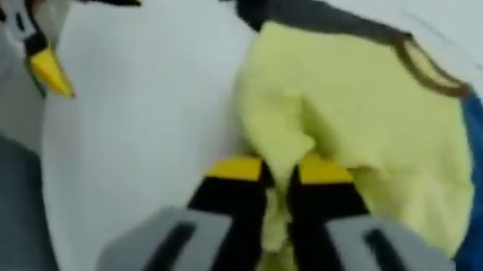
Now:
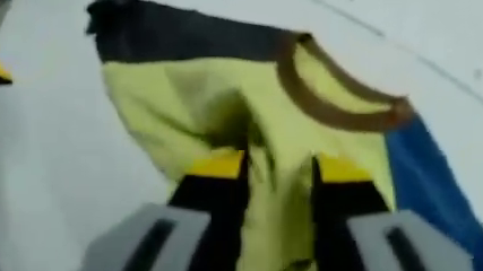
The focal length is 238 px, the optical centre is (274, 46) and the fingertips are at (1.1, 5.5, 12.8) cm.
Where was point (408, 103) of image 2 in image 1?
[471, 87]
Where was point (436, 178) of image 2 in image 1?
out of view
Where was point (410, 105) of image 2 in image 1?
[472, 89]
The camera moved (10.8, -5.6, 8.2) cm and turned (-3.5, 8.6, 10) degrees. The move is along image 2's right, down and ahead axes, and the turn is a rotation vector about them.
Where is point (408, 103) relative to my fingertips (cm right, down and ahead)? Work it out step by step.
In image 1: (471, 87)
Lens distortion: too large to triangulate
Estimated depth ≈ 18.8 cm
Right of the camera ≈ 12.2 cm
Down from the camera ≈ 5.2 cm
From the fingertips = (right, down, depth) - fingertips = (12.2, 5.2, 18.8) - (1.1, 5.5, 12.8) = (11.1, -0.3, 6.0) cm
If I closed now, would that point be between the fingertips? no
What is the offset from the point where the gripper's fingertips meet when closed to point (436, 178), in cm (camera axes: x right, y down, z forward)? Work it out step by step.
In image 1: out of view, so can't triangulate
Estimated depth ≈ 13.6 cm
Right of the camera ≈ 12.9 cm
Down from the camera ≈ 10.6 cm
From the fingertips = (right, down, depth) - fingertips = (12.9, 10.6, 13.6) - (1.1, 5.5, 12.8) = (11.8, 5.1, 0.8) cm
If I closed now, would that point be between the fingertips? no
